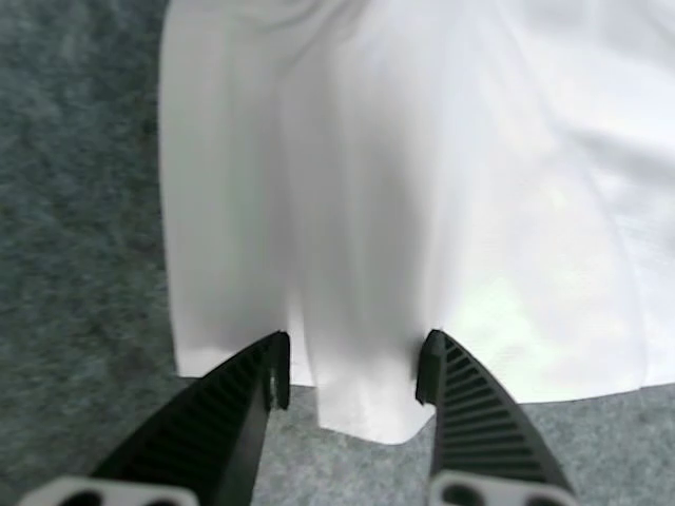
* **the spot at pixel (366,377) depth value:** 0.147 m
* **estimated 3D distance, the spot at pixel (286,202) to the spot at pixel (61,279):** 0.064 m
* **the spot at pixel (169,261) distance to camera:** 0.134 m
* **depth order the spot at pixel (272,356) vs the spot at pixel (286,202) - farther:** the spot at pixel (286,202)
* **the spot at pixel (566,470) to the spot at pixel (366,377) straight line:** 0.081 m
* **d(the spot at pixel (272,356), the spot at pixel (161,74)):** 0.080 m
